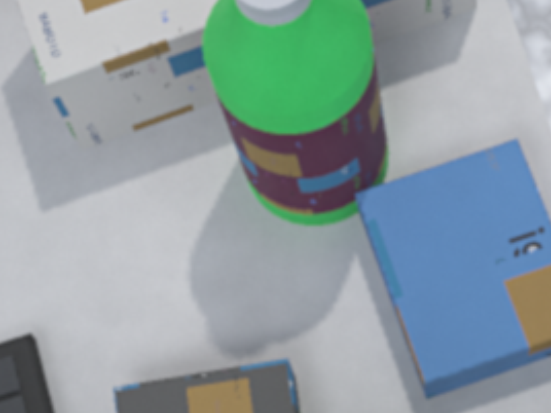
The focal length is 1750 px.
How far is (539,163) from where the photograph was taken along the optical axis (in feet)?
2.621

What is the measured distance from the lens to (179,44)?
2.521ft

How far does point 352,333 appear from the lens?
0.780 meters

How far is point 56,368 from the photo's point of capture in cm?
79.1

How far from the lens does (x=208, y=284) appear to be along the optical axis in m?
0.797
